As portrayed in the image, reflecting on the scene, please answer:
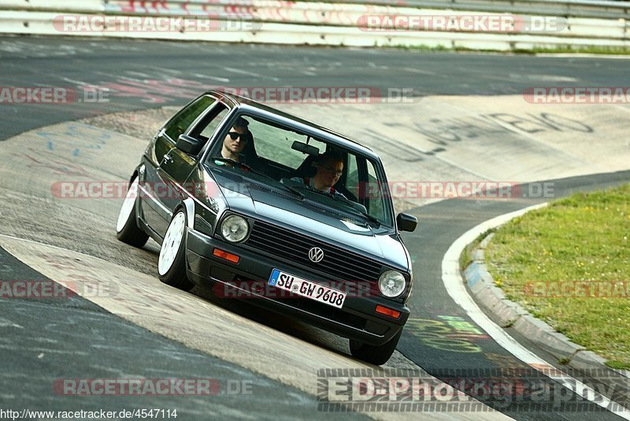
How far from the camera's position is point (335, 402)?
11.5m

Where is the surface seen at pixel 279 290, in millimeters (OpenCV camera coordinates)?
(-246, 561, 14258)

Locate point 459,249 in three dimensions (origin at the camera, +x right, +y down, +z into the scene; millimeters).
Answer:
(1852, 500, 26031)

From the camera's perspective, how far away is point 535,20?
61.4 meters

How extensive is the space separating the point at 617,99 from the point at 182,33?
11.0 meters

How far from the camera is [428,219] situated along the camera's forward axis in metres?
29.5

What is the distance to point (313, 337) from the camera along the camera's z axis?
16.0 metres

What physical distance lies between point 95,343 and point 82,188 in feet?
41.6

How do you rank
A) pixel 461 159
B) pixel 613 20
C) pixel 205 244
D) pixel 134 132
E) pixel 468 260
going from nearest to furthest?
1. pixel 205 244
2. pixel 468 260
3. pixel 134 132
4. pixel 461 159
5. pixel 613 20

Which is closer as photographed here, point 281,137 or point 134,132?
point 281,137

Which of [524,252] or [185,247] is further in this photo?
[524,252]

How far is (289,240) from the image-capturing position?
14414mm

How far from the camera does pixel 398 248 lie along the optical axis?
613 inches

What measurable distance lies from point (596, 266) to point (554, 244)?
247cm

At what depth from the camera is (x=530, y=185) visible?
3625 centimetres

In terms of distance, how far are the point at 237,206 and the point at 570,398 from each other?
2.91 m

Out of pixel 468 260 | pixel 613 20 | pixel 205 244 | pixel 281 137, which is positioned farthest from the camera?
pixel 613 20

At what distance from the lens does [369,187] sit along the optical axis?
56.3ft

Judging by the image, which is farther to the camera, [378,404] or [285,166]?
[285,166]

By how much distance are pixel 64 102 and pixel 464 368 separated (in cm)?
1874

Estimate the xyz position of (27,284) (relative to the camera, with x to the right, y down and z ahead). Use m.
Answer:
(-1.90, 0.49, 13.42)

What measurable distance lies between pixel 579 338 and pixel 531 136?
81.9ft

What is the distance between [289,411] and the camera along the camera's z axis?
10.6 m
